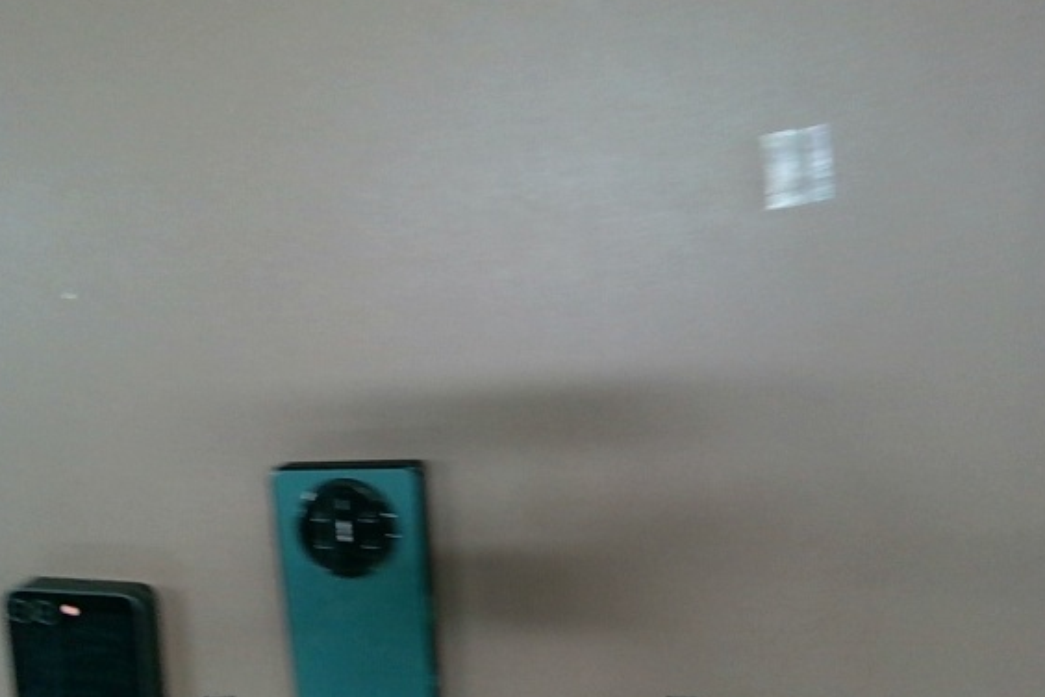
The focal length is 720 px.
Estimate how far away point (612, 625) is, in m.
0.336
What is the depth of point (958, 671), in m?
0.324
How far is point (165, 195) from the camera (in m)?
0.312
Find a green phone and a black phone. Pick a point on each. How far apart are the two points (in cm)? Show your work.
Green phone: at (358, 618), depth ≈ 33.5 cm
Black phone: at (82, 662), depth ≈ 35.3 cm
Offset in the image plane ≈ 14.3 cm
Depth offset = 35.3 - 33.5 = 1.8 cm
Straight-line distance = √(offset in the image plane² + depth offset²) = √(14.3² + 1.8²) = 14.4 cm
